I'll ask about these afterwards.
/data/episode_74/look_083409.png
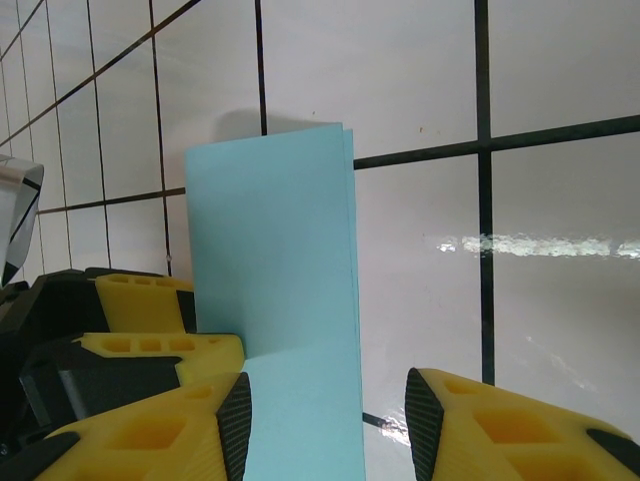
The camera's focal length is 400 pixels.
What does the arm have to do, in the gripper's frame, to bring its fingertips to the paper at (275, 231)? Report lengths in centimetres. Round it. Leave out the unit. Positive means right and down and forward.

[-2, 0, 9]

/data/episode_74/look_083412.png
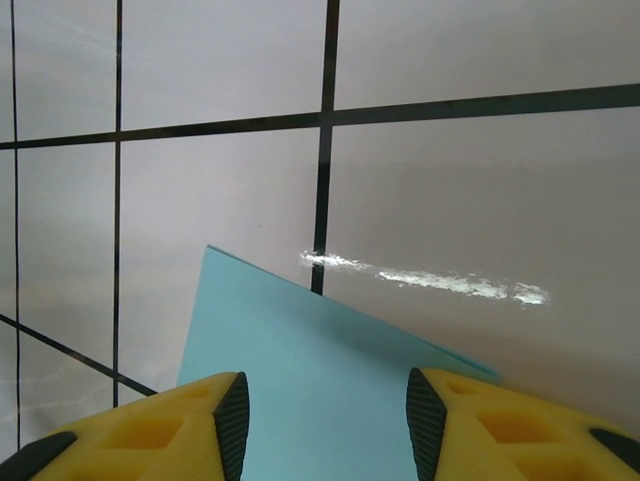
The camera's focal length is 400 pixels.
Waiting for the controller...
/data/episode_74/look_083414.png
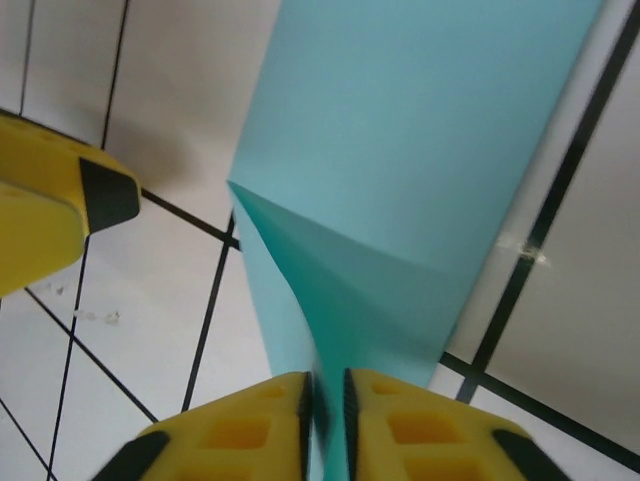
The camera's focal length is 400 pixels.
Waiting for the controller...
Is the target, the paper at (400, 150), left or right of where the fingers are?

right

